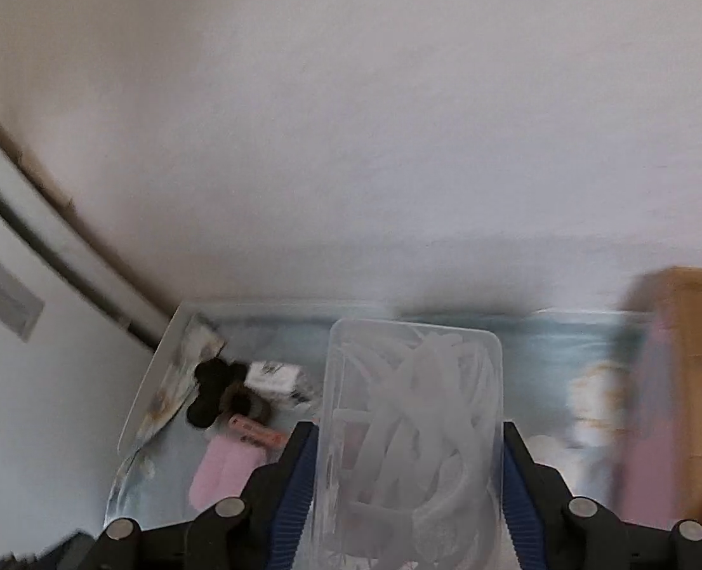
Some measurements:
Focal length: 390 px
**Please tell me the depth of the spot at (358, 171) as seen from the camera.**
around 8.8 inches

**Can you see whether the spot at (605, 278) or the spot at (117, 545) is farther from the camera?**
the spot at (605, 278)

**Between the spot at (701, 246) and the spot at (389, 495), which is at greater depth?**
the spot at (701, 246)

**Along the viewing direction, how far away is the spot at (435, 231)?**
around 9.6 inches

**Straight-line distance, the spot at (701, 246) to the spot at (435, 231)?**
around 6.9 inches

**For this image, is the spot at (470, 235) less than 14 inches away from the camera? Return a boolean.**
true

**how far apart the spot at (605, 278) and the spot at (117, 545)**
around 11.1 inches

